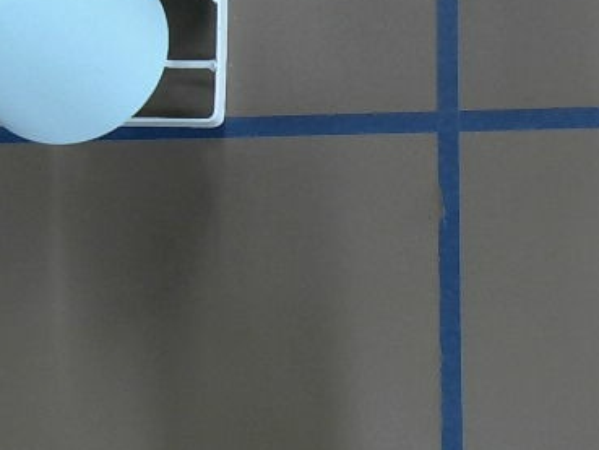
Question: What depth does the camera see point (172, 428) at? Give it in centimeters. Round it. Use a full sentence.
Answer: From the viewpoint of this photo, point (172, 428) is 36 centimeters away.

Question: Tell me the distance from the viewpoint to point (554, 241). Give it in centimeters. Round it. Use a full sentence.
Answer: Point (554, 241) appears at a camera distance of 34 centimeters.

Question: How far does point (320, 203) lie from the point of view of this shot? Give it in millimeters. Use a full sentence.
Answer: The depth of point (320, 203) is 352 millimeters.

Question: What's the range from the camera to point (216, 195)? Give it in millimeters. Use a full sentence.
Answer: Point (216, 195) sits 359 millimeters from the camera.

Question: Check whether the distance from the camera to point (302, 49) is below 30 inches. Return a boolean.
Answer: true

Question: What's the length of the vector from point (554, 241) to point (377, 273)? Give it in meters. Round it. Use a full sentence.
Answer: The estimated distance from point (377, 273) to point (554, 241) is 0.08 meters.

